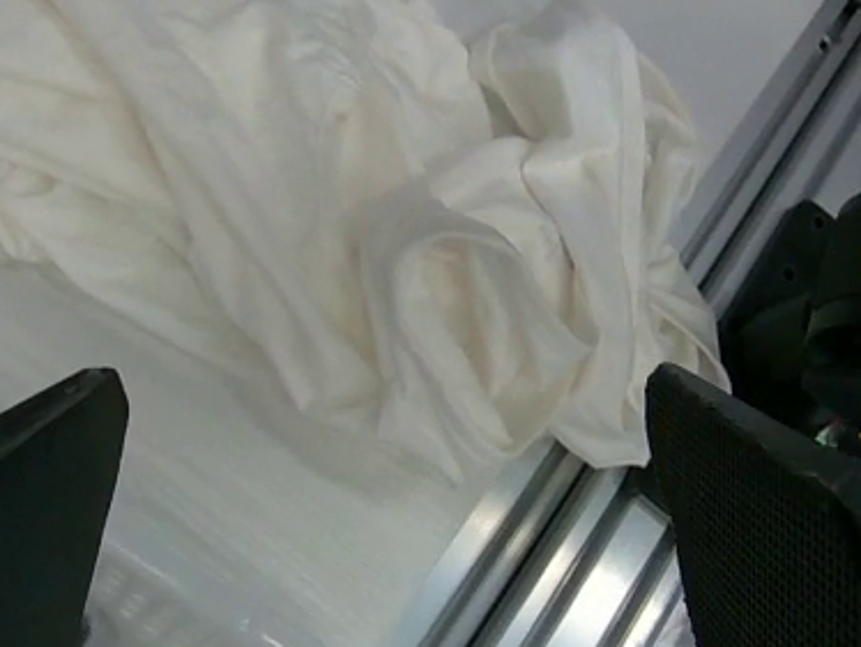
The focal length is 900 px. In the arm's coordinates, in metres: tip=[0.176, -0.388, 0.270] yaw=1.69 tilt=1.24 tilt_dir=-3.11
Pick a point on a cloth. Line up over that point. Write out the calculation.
Cloth: pixel (279, 178)
Going straight down, the gripper lands at: (231, 520)
Offset right in the image ≈ 0.007 m
Offset up in the image ≈ 0.131 m
Image right, in the arm's axes = (cos(yaw), sin(yaw)) = (cos(1.69), sin(1.69)) = (-0.119, 0.993)
Image up, in the arm's axes = (-sin(yaw), cos(yaw)) = (-0.993, -0.119)
Move = offset right × image right + offset up × image up = 0.007 × (-0.119, 0.993) + 0.131 × (-0.993, -0.119) = (-0.131, -0.009) m
Goal = tip + move = (0.176, -0.388) + (-0.131, -0.009) = (0.045, -0.397) m
Length of the move = √((-0.131)² + (-0.009)²) = 0.131 m
Lined up before the move (within 0.02 m)? 0.131 ≥ 0.02, so no
